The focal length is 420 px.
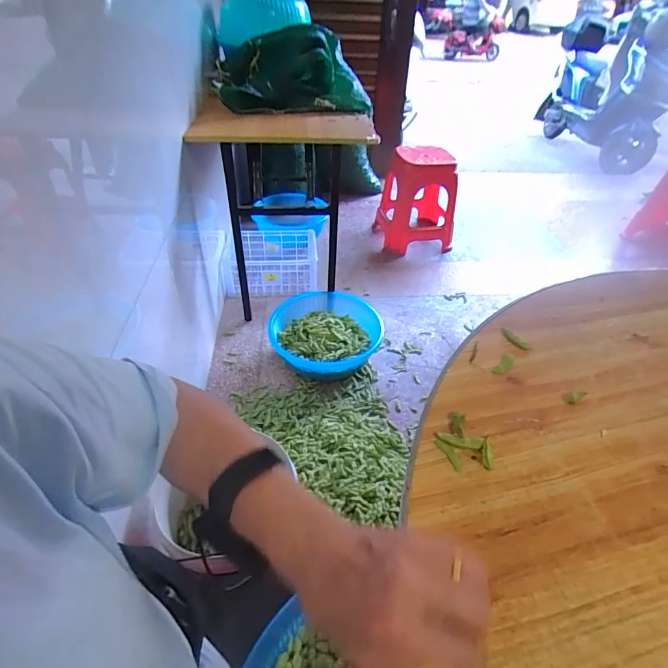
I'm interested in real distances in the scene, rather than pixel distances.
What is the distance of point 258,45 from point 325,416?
4.189ft

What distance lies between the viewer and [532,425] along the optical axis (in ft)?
1.577

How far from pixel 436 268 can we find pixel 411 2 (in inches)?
49.82

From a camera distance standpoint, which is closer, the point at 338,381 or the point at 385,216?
the point at 338,381

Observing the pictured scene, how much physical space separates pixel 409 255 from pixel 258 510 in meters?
2.060

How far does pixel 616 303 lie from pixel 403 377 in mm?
945

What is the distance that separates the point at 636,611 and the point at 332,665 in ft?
0.941

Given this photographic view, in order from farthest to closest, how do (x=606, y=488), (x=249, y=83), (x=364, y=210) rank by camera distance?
(x=364, y=210) → (x=249, y=83) → (x=606, y=488)

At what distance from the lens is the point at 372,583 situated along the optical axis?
24.7 cm

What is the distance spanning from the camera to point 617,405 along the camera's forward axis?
51.0 centimetres

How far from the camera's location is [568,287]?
694 mm

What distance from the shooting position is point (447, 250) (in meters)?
2.265

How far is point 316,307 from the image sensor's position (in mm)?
1716

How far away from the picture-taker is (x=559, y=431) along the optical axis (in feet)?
1.560

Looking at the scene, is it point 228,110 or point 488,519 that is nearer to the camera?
point 488,519

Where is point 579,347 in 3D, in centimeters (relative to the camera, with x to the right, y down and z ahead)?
(34.8, 1.9, 59.0)

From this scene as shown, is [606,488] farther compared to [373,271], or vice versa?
[373,271]

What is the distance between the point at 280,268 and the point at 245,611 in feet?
4.922

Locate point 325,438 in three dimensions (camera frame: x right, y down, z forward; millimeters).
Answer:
(-27, 322, 1278)

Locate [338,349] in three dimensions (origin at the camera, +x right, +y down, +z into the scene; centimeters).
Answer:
(1.8, 5.9, 153.1)

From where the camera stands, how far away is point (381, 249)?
7.589ft

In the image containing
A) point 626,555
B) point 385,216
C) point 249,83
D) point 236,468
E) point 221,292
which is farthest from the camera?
point 385,216

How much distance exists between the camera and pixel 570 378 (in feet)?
1.779
